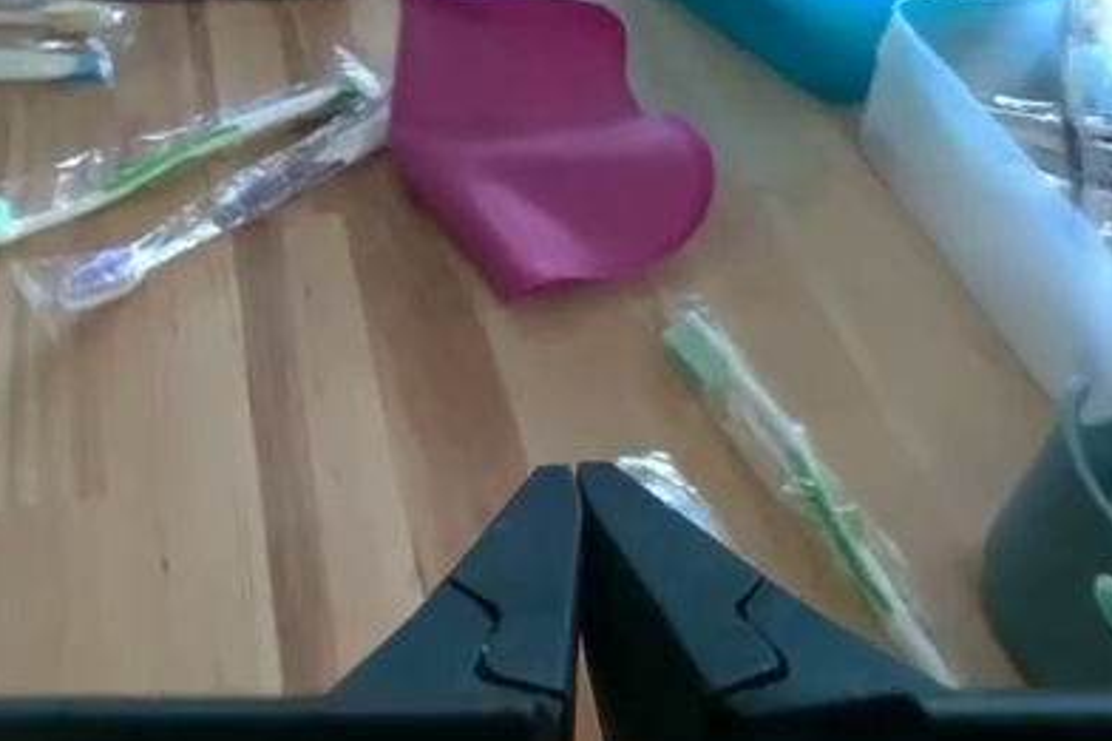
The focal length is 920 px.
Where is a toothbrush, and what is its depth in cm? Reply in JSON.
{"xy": [770, 435], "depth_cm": 32.1}
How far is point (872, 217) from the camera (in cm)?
39.9
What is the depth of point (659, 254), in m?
0.359
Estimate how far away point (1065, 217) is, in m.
0.314
